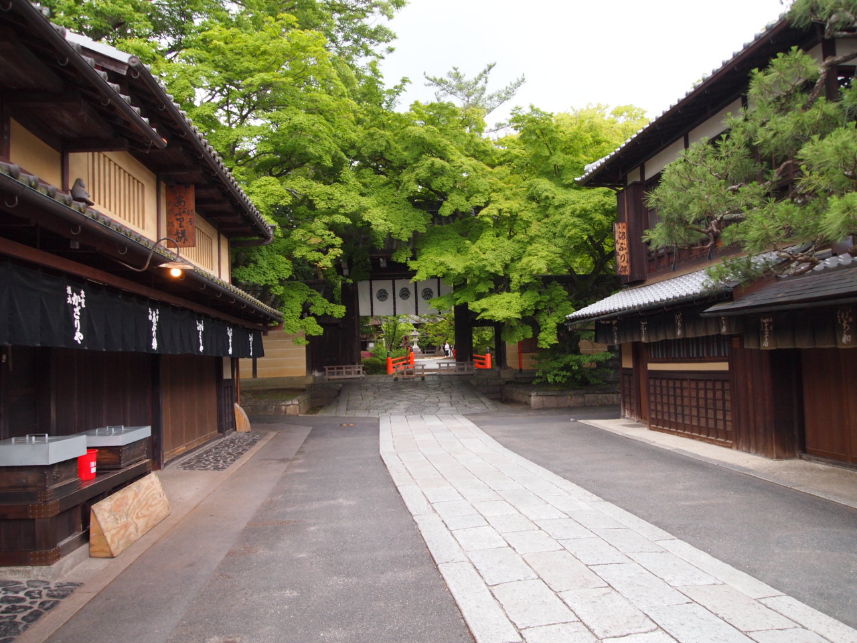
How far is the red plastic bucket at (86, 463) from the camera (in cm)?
576.2
